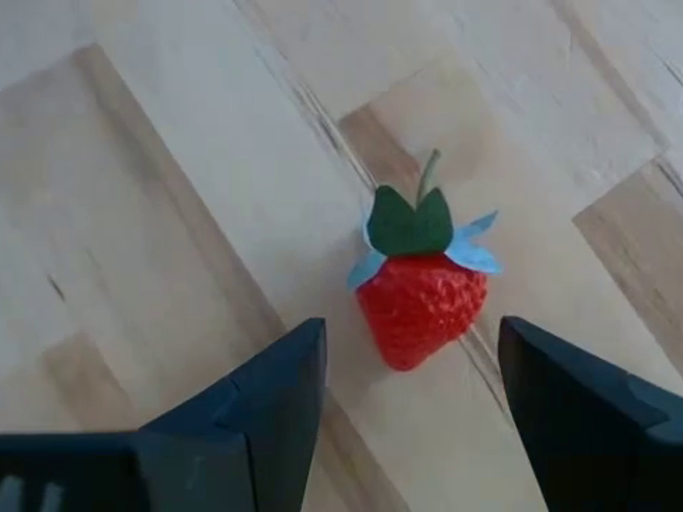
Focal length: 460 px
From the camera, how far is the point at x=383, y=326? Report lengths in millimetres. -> 106 mm
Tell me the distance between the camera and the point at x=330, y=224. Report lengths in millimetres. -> 126 mm
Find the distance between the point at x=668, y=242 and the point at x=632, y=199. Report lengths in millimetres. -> 17 mm
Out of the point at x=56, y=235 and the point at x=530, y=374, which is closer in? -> the point at x=530, y=374
